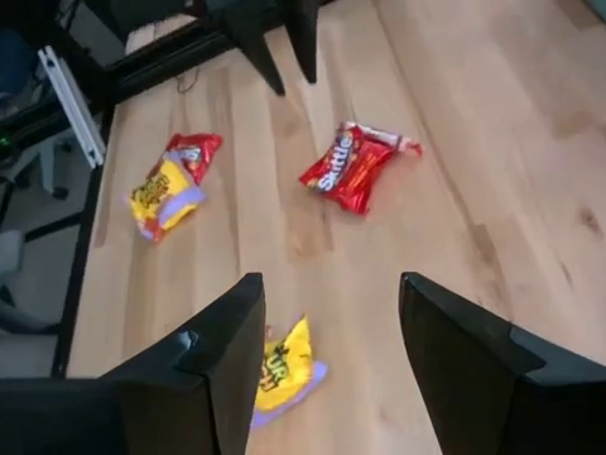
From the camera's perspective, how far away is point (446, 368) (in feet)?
0.27

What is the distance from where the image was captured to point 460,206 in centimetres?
30.7

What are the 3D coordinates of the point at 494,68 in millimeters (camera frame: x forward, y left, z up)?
(354, -166, 137)

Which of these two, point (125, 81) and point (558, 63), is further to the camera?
point (125, 81)

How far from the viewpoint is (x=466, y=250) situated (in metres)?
0.29

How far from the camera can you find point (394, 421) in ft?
0.84

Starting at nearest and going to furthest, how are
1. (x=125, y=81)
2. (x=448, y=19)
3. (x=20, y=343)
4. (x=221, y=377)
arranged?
1. (x=221, y=377)
2. (x=448, y=19)
3. (x=125, y=81)
4. (x=20, y=343)

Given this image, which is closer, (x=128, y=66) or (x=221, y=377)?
(x=221, y=377)

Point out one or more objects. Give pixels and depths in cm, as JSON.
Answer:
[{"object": "yellow packet", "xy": [279, 364], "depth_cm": 27.5}]

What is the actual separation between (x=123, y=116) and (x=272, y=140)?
260 millimetres

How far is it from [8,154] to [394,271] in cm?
62.5

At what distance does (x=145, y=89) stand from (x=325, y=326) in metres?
0.44

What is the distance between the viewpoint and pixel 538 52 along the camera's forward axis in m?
0.34

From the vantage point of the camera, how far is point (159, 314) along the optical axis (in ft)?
1.21

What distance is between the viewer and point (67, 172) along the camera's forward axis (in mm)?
2032

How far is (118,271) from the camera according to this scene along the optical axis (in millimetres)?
416

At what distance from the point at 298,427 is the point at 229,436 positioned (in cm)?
23.0

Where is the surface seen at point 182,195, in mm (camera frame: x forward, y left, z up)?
(410, 120, 32)
